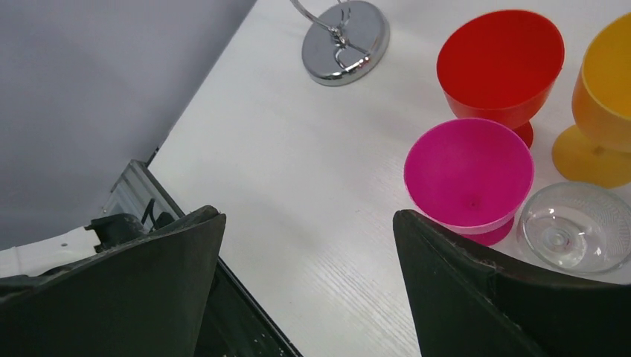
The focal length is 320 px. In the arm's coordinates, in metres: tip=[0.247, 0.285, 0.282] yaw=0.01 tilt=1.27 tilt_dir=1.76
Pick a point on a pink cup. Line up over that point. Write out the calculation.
Pink cup: at (469, 163)
Spot straight below the gripper: (424, 264)
Offset right in the picture ≈ 0.068 m
Offset up in the picture ≈ 0.075 m
Picture right, in the arm's axes = (cos(yaw), sin(yaw)) = (cos(0.01), sin(0.01)) = (1.000, 0.010)
Picture up, in the arm's axes = (-sin(yaw), cos(yaw)) = (-0.010, 1.000)
Move = offset right × picture right + offset up × picture up = 0.068 × (1.000, 0.010) + 0.075 × (-0.010, 1.000) = (0.067, 0.076) m
Goal = tip + move = (0.247, 0.285) + (0.067, 0.076) = (0.314, 0.361) m
Length of the move = √(0.067² + 0.076²) = 0.101 m
Already lined up (within 0.02 m)? 0.101 ≥ 0.02, so no
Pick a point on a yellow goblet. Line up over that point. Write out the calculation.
Yellow goblet: at (588, 167)
Spot straight below the gripper: (424, 264)
Offset right in the picture ≈ 0.173 m
Offset up in the picture ≈ 0.088 m
Picture right, in the arm's axes = (cos(yaw), sin(yaw)) = (cos(0.01), sin(0.01)) = (1.000, 0.010)
Picture up, in the arm's axes = (-sin(yaw), cos(yaw)) = (-0.010, 1.000)
Move = offset right × picture right + offset up × picture up = 0.173 × (1.000, 0.010) + 0.088 × (-0.010, 1.000) = (0.172, 0.090) m
Goal = tip + move = (0.247, 0.285) + (0.172, 0.090) = (0.419, 0.375) m
Length of the move = √(0.172² + 0.090²) = 0.194 m
Already lined up (within 0.02 m)? 0.194 ≥ 0.02, so no
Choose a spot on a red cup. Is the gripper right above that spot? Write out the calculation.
Red cup: at (502, 53)
Spot straight below the gripper: (424, 264)
Offset right in the picture ≈ 0.108 m
Offset up in the picture ≈ 0.158 m
Picture right, in the arm's axes = (cos(yaw), sin(yaw)) = (cos(0.01), sin(0.01)) = (1.000, 0.010)
Picture up, in the arm's axes = (-sin(yaw), cos(yaw)) = (-0.010, 1.000)
Move = offset right × picture right + offset up × picture up = 0.108 × (1.000, 0.010) + 0.158 × (-0.010, 1.000) = (0.106, 0.159) m
Goal = tip + move = (0.247, 0.285) + (0.106, 0.159) = (0.353, 0.444) m
Length of the move = √(0.106² + 0.159²) = 0.191 m
Lined up (within 0.02 m)? 0.191 ≥ 0.02, so no
